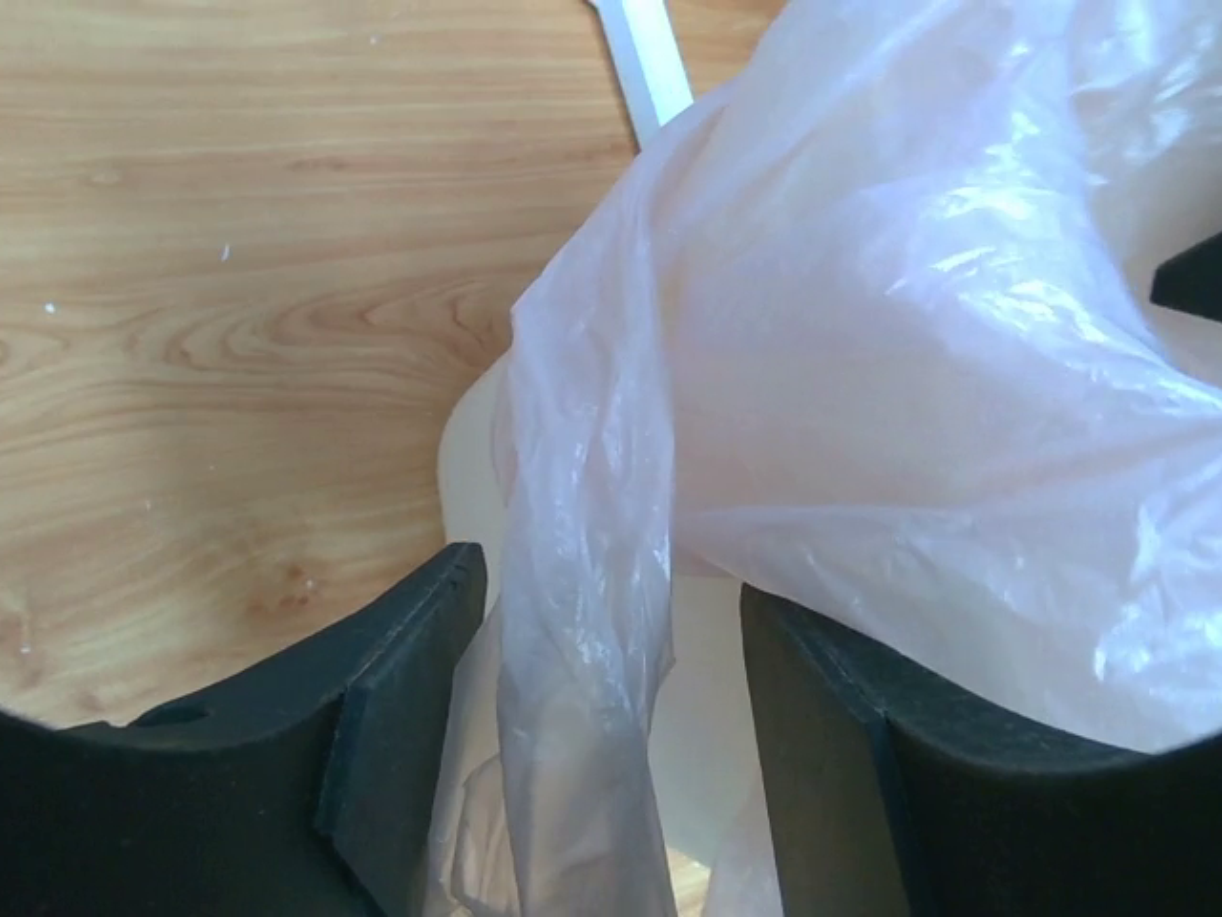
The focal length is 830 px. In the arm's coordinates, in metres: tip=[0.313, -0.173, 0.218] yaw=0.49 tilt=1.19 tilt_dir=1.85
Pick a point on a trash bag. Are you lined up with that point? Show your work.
Trash bag: pixel (850, 402)
Spot straight below the gripper: (371, 627)
Offset right in the image ~ 0.031 m
Offset up in the image ~ 0.029 m
Image right, in the arm's axes = (cos(yaw), sin(yaw)) = (cos(0.49), sin(0.49)) = (0.882, 0.471)
Image up, in the arm's axes = (-sin(yaw), cos(yaw)) = (-0.471, 0.882)
Move = offset right * image right + offset up * image up = 0.031 * (0.882, 0.471) + 0.029 * (-0.471, 0.882) = (0.014, 0.040) m
Goal = tip + move = (0.313, -0.173) + (0.014, 0.040) = (0.327, -0.133) m
Length of the move = sqrt(0.014**2 + 0.040**2) = 0.042 m
Lined up (within 0.02 m)? 0.042 >= 0.02, so no
